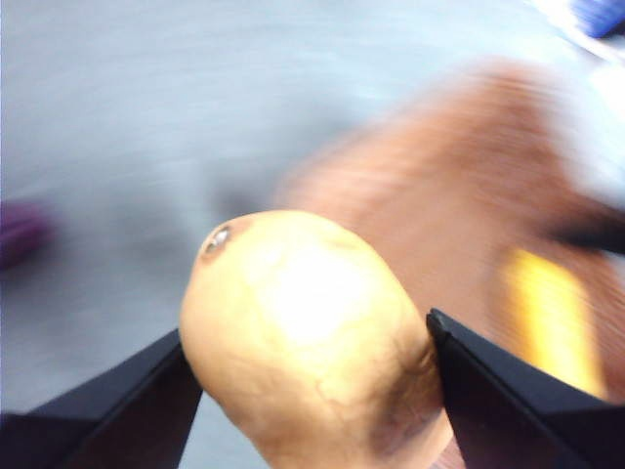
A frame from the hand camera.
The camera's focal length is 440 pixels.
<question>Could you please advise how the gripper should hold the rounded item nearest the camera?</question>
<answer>Firmly but gently, from both sides</answer>
<question>How far is the smooth orange-brown potato at (308, 337) located from point (296, 113)? Roughly is fine.</question>
<answer>They're about 15 inches apart.</answer>
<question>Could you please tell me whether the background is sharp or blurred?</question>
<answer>It is blurred</answer>
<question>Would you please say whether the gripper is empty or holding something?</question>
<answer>Holding something</answer>
